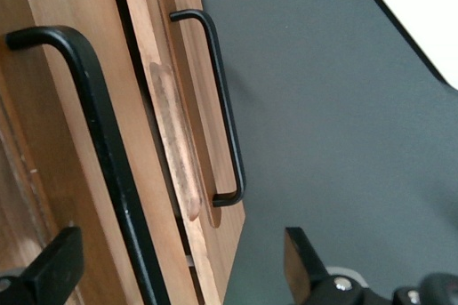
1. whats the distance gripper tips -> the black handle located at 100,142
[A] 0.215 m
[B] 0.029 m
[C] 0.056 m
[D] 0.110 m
C
